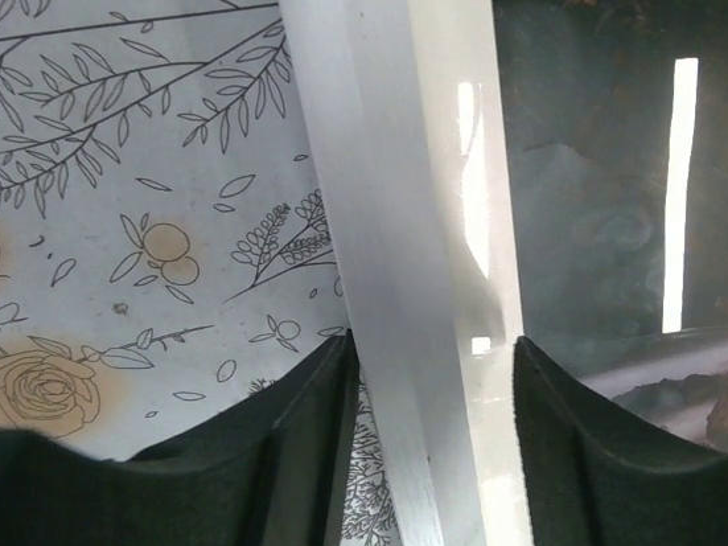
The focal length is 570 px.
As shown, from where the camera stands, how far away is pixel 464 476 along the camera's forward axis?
162 millimetres

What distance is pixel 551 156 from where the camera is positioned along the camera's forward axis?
0.138 m

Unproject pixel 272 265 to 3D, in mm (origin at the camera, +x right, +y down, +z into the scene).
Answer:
(-22, -2, 146)

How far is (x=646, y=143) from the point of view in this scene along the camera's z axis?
5.47 inches

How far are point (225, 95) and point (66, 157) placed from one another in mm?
37

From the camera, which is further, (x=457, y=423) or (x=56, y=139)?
(x=457, y=423)

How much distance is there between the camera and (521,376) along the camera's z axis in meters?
0.121

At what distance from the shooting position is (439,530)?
0.163m

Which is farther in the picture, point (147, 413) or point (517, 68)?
point (147, 413)

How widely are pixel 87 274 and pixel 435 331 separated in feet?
0.276

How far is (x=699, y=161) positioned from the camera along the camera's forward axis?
0.465 ft

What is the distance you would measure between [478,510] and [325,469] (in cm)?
8.3

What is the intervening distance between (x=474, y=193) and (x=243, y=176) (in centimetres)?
5.5

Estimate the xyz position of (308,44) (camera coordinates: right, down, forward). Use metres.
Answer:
(-0.011, -0.048, 0.121)

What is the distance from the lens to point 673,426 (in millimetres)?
177

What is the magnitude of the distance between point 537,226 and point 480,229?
1.7 cm

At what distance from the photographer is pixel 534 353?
121 mm

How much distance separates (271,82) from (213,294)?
0.053 meters

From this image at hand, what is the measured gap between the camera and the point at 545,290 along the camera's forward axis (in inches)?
5.98

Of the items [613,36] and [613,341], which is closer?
[613,36]

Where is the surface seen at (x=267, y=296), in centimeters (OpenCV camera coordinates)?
(-2.4, 0.6, 14.9)
